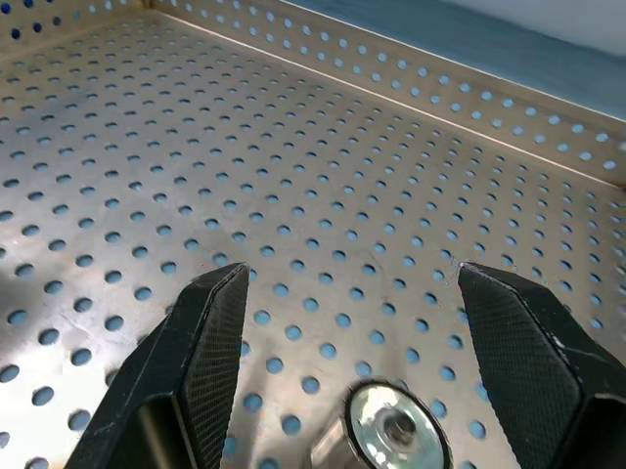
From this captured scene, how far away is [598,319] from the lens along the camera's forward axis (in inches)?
7.31

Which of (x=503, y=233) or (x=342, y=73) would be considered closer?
(x=503, y=233)

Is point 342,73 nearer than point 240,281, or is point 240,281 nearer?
point 240,281

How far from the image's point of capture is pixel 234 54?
300 millimetres

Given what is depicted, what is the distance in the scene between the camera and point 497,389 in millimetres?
80

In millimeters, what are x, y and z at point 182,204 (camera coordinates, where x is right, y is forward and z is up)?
(-63, 193, 16)

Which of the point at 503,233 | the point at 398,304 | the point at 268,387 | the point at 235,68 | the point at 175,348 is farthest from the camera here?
the point at 235,68

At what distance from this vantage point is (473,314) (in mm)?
93

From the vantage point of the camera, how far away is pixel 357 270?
0.603 feet

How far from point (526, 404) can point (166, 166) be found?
0.19 m

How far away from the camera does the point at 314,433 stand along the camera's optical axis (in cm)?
13.5

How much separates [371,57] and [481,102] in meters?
0.09

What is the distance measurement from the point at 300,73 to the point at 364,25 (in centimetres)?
11.4

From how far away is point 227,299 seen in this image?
3.31 inches

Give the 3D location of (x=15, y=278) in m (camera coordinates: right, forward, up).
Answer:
(-0.120, 0.155, -0.017)

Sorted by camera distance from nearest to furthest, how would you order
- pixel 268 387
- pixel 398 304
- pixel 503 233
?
pixel 268 387 → pixel 398 304 → pixel 503 233

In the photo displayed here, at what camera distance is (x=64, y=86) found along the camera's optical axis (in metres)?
0.24

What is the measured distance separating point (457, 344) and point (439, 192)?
99 mm

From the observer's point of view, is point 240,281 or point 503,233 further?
point 503,233

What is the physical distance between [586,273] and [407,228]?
0.328 feet

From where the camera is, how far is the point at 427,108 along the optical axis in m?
0.28

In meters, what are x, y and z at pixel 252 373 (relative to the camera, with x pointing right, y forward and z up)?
(-0.021, 0.146, -0.053)

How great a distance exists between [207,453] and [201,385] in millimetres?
13
